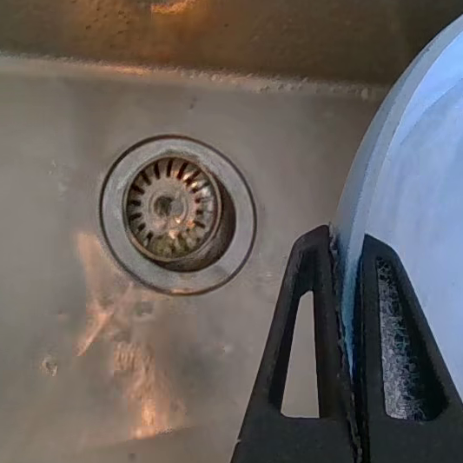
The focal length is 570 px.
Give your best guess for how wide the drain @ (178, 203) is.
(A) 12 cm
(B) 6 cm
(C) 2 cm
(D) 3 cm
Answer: (A) 12 cm
